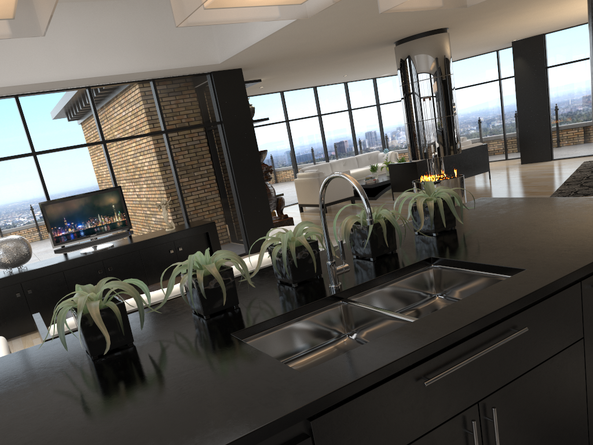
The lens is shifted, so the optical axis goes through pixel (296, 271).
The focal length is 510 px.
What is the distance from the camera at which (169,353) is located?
1.55m

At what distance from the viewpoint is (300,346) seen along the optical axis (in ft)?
5.74

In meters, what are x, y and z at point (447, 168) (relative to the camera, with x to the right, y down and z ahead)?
(2.97, -2.02, 10.08)

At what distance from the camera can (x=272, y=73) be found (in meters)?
8.81

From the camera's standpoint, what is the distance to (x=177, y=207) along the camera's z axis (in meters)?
7.42

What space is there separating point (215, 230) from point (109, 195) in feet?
4.61

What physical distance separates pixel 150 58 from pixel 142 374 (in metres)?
5.89

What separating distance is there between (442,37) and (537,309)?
7191 millimetres

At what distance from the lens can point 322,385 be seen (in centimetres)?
117

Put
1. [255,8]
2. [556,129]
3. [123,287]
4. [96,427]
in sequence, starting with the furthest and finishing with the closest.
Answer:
1. [556,129]
2. [255,8]
3. [123,287]
4. [96,427]

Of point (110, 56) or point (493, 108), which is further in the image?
point (493, 108)

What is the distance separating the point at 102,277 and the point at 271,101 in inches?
297

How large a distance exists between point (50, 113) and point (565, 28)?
10.3 metres

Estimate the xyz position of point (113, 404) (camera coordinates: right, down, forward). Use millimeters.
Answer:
(-458, 332, 1276)

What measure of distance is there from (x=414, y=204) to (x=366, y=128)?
12.1m

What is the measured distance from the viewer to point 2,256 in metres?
5.76

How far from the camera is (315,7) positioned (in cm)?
191

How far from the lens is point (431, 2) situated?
2273 millimetres

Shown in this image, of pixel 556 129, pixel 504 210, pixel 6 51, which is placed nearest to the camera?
pixel 504 210

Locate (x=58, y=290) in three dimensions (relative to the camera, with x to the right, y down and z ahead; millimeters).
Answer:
(-2832, 220, 6076)

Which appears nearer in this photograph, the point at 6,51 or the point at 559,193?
the point at 6,51

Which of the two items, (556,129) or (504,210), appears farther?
(556,129)

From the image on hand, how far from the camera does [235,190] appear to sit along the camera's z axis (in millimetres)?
7802
